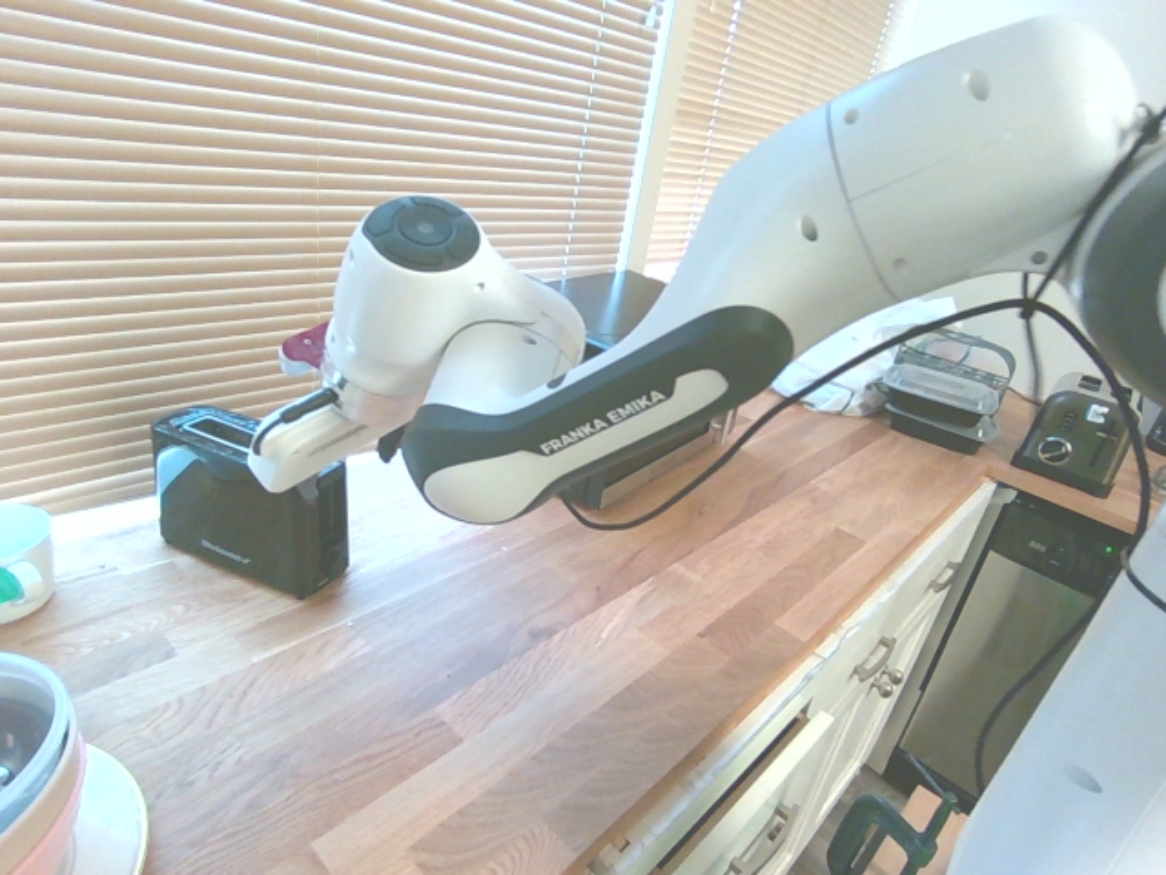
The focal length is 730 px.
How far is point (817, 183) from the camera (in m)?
0.341
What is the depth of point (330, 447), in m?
0.588
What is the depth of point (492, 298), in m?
0.469
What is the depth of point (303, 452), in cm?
55.9
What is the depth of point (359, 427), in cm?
60.1
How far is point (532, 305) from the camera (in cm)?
49.2
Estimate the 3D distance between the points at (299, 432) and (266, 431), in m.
0.025
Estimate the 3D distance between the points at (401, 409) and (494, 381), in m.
0.127
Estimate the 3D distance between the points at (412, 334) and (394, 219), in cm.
7.1
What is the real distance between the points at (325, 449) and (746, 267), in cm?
37.8
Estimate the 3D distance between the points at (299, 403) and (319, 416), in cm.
2.2
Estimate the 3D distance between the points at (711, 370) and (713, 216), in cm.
8.1
